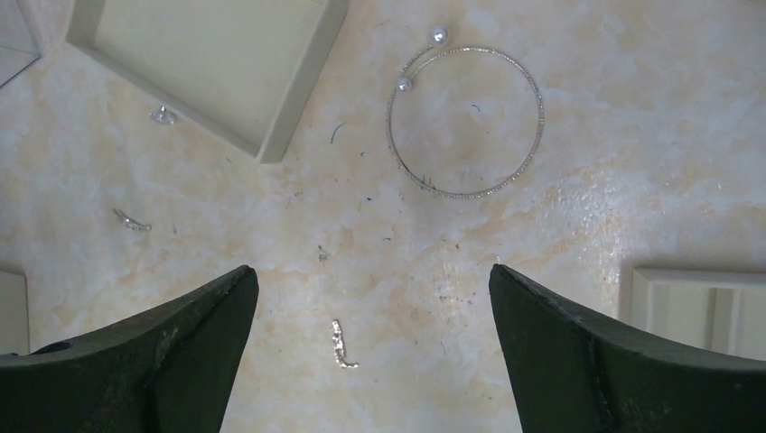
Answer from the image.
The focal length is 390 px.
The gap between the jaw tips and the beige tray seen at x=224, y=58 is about 271 mm.
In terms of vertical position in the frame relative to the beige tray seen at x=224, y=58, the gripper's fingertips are further down.
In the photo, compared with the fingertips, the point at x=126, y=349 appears lower.
